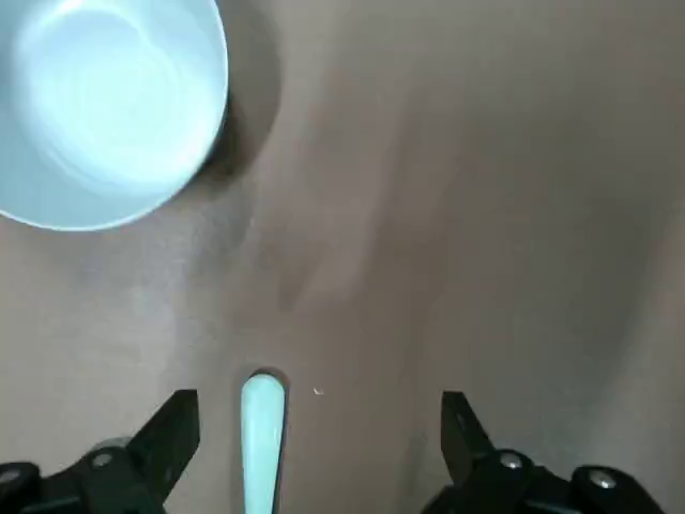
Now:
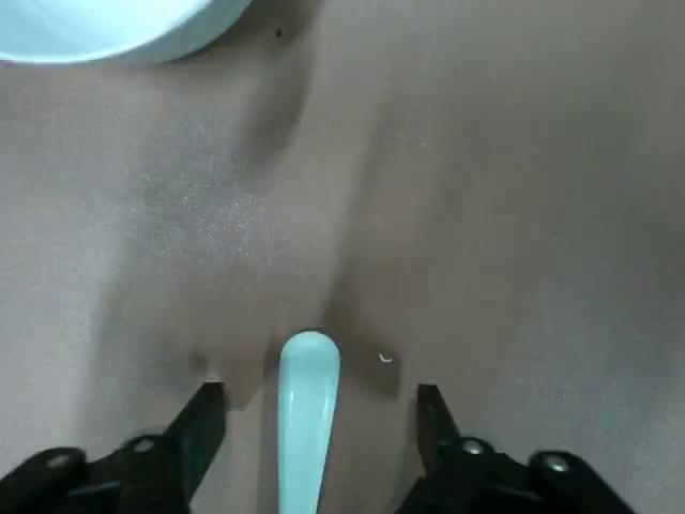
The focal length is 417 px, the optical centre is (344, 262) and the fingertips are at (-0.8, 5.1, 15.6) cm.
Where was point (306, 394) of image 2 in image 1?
[261, 421]
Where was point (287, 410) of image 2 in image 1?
[247, 434]
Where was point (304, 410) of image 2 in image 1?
[260, 431]
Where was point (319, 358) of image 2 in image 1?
[269, 395]
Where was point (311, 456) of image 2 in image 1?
[267, 473]
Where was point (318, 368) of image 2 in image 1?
[268, 403]
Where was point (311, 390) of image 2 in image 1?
[264, 418]
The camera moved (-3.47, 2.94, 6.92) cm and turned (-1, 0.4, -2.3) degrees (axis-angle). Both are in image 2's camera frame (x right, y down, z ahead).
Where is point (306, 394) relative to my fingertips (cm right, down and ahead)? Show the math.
Match in image 1: (261, 421)
Lens distortion: small
Corrected for the turn = (261, 421) rotated by (1, -0.4, 2.3) degrees = (252, 409)
Parallax in x = 252 - 306 = -54 px
Pixels from centre = 252 - 344 = -92 px
Depth = (focal length * move right - pixels from centre * move ahead) / parallax = (417 * (-3.47) - (-92) * 6.92) / (-54) = (-1446.99 - (-636.64)) / (-54) = -810.35 / (-54) = 15.0 cm
Right of the camera = (x - centre x) * depth / focal length = (306 - 344) * 15.0 / 417 = -1.4 cm
Down from the camera = (y - centre y) * depth / focal length = (394 - 262) * 15.0 / 417 = 4.7 cm
From the fingertips = (right, down, depth) - fingertips = (-1.4, 4.7, 15.0) - (-0.8, 5.1, 15.6) = (-0.6, -0.4, -0.6) cm
Between the fingers? yes
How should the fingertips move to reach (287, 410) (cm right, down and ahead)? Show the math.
Match in image 1: (247, 434)
Lens distortion: small
Corrected for the turn = (247, 434) rotated by (1, -0.4, 2.3) degrees = (238, 422)
Parallax in x = 238 - 287 = -49 px
Pixels from centre = 238 - 344 = -106 px
Depth = (focal length * move right - pixels from centre * move ahead) / parallax = (417 * (-3.47) - (-106) * 6.92) / (-49) = (-1446.99 - (-733.52)) / (-49) = -713.47 / (-49) = 14.6 cm
Right of the camera = (x - centre x) * depth / focal length = (287 - 344) * 14.6 / 417 = -2.0 cm
Down from the camera = (y - centre y) * depth / focal length = (410 - 262) * 14.6 / 417 = 5.2 cm
From the fingertips = (right, down, depth) - fingertips = (-2.0, 5.2, 14.6) - (-0.8, 5.1, 15.6) = (-1.2, 0.1, -1.0) cm
Between the fingers? yes
